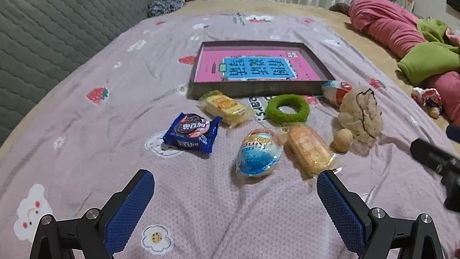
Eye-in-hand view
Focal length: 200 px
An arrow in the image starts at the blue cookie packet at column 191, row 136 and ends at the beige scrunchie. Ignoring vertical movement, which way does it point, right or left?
right

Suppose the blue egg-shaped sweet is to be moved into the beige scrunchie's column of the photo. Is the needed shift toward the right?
yes

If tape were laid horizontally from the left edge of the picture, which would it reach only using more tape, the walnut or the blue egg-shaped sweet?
the walnut

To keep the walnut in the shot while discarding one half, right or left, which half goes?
left

